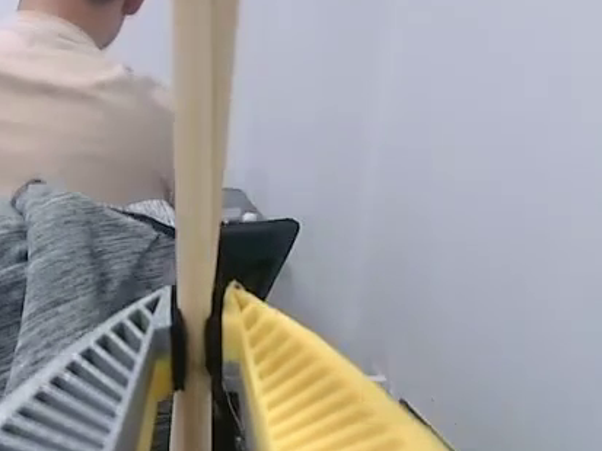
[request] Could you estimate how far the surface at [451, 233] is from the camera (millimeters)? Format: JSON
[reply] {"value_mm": 1410}
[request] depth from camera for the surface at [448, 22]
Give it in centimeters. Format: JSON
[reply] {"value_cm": 141.9}
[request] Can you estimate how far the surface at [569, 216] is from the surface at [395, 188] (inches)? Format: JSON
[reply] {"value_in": 22.0}
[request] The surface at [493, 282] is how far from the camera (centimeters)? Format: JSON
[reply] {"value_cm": 128.2}
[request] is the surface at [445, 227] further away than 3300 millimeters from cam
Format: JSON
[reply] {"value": false}
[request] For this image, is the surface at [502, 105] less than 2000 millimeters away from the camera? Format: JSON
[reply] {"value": true}
